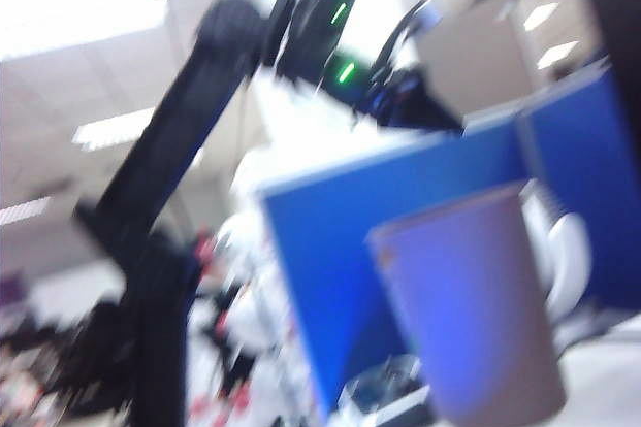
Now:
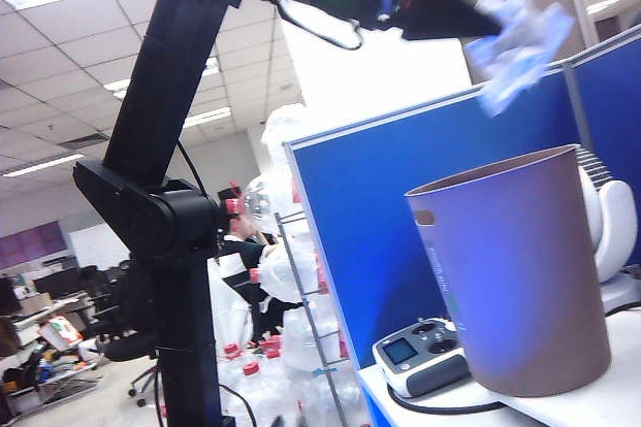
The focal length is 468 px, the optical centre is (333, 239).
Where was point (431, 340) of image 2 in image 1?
[398, 381]
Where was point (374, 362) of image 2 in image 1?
[342, 406]
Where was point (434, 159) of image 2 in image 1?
[396, 202]
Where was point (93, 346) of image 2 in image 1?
[54, 401]
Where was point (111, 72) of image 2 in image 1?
[82, 121]
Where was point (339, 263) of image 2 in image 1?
[306, 305]
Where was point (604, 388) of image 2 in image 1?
[563, 422]
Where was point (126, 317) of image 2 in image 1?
[90, 369]
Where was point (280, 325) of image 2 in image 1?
[251, 373]
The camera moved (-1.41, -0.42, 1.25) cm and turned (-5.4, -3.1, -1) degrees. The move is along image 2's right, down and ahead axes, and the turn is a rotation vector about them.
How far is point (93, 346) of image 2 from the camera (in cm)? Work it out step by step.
Same point in image 1: (54, 401)
Lens distortion: small
Without the rotation = (54, 401) rotated by (5.4, 3.1, 1) degrees = (92, 345)
Parallax in x = 92 - 93 = -1 px, too small to triangulate
Depth by eye ≈ 386.3 cm
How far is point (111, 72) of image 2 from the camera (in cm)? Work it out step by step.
Same point in image 1: (82, 121)
Lens distortion: small
Without the rotation = (82, 121) rotated by (5.4, 3.1, 1) degrees = (110, 73)
Parallax in x = 110 - 111 = -1 px, too small to triangulate
Depth by eye ≈ 412.4 cm
